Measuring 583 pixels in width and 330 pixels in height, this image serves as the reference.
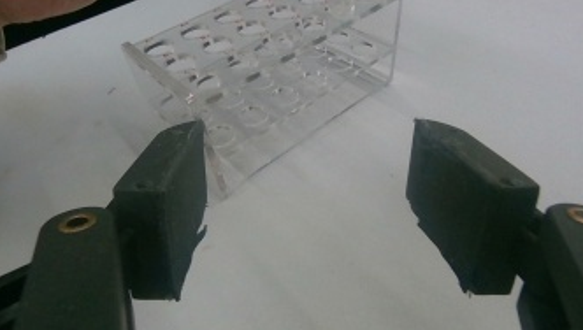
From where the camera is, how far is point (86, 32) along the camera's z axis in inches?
15.39

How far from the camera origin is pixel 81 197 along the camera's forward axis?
237 millimetres

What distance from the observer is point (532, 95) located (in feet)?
0.862

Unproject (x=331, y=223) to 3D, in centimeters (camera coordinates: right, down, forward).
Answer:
(2.1, 3.2, 20.8)

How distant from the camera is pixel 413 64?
30.0 cm

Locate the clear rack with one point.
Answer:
(260,74)

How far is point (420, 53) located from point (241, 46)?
0.167 metres

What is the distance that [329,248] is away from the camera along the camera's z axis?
0.652 ft

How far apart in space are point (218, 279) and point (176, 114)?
10.3cm

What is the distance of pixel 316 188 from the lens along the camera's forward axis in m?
0.225

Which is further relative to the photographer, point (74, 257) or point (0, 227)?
point (0, 227)

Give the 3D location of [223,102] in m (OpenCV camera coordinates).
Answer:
(-0.033, -0.030, 0.183)

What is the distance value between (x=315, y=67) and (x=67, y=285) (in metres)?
0.201

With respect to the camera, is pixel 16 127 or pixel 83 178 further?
pixel 16 127

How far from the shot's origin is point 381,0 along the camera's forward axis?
22.8 centimetres

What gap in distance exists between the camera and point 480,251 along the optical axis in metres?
0.078

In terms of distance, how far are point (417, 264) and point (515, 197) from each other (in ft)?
0.409

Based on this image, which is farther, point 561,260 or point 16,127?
point 16,127
